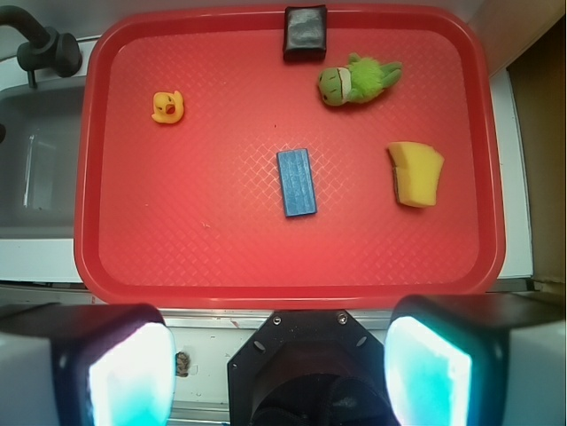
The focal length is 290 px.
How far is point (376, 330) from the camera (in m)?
0.268
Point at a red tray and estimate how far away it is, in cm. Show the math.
Position in the image: (266, 288)
Edges: (79, 157), (498, 157)
Size in pixels = 498 - 79 = 419 px
Real size ~ 40.4 cm
Distance from the camera = focal length * real size / size in pixels = 290 * 40.4 / 419 = 28.0 cm
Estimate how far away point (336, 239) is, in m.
0.279
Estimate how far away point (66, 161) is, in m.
0.293
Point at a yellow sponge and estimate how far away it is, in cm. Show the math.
Position in the image: (416, 174)
Edges: (415, 142), (415, 207)
Size in pixels = 207 - 142 = 65 px
Real size ~ 5.7 cm
Distance from the camera = focal length * real size / size in pixels = 290 * 5.7 / 65 = 25.4 cm
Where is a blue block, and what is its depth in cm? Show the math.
Position in the image: (297, 182)
Edges: (292, 150), (301, 215)
Size in pixels = sqrt((301 - 292)**2 + (215 - 150)**2) = 66 px
Real size ~ 6.1 cm
Distance from the camera = focal length * real size / size in pixels = 290 * 6.1 / 66 = 26.8 cm
